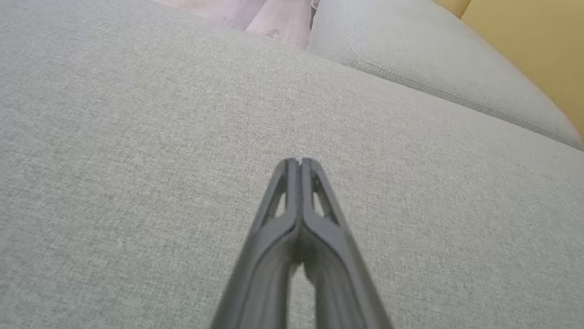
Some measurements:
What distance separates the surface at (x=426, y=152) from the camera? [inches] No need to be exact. 13 in.
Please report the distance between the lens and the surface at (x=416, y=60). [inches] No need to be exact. 27 in.
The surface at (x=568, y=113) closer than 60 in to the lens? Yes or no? Yes.
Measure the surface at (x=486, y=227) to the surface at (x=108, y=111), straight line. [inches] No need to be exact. 11 in.
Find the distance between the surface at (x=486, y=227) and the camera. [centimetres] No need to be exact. 27 cm.
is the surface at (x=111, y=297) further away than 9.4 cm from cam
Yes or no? Yes.
